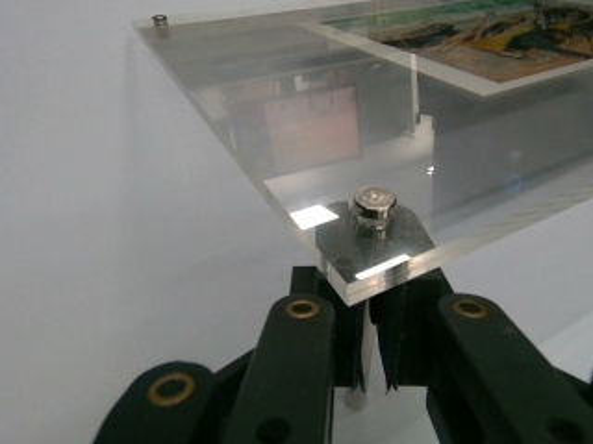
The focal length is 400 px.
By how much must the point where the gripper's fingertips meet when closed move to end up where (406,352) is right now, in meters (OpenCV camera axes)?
(0.006, 0.018, -0.035)

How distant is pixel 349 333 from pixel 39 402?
92 millimetres

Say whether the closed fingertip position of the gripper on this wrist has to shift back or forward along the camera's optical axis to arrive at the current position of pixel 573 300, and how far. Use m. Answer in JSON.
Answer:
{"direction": "forward", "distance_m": 0.028}

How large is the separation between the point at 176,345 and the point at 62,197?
82mm

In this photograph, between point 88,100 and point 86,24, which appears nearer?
point 88,100

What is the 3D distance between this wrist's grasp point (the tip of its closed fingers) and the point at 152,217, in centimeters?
8.5

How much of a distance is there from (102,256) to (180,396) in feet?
0.345

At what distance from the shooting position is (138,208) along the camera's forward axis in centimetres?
16.1

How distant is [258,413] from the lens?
5.0cm

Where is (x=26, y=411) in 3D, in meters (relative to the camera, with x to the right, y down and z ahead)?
(-0.073, 0.052, 0.113)

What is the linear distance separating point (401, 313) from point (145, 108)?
0.568 feet

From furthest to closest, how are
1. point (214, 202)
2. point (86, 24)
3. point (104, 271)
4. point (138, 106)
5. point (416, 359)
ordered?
point (86, 24) > point (138, 106) > point (214, 202) > point (104, 271) > point (416, 359)

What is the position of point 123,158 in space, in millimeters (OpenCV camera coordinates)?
(-75, -28, 178)

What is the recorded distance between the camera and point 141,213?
15.9cm

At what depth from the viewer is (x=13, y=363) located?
0.121 meters

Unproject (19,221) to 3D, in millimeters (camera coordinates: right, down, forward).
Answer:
(-102, 0, 154)

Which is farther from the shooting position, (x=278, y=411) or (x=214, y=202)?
(x=214, y=202)

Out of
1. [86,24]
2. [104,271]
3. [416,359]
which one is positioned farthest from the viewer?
[86,24]

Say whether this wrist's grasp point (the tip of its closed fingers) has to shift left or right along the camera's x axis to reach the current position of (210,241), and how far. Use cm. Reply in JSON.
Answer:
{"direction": "left", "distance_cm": 4.8}

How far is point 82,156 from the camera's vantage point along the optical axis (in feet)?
0.585

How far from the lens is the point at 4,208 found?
0.158 m

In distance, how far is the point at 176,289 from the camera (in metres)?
0.139

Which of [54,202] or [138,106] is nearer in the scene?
[54,202]

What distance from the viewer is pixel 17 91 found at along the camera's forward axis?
0.205 meters

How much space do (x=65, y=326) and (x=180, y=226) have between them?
0.050 metres

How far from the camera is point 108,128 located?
7.52 inches

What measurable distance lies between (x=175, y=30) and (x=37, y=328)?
7.72 inches
